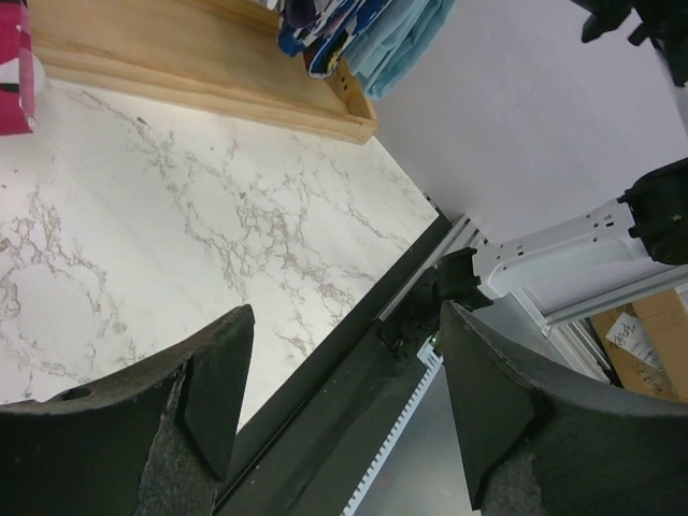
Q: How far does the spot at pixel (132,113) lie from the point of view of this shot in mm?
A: about 558 mm
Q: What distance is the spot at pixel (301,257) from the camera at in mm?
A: about 615 mm
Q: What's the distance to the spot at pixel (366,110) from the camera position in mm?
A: about 787 mm
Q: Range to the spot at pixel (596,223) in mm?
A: about 482 mm
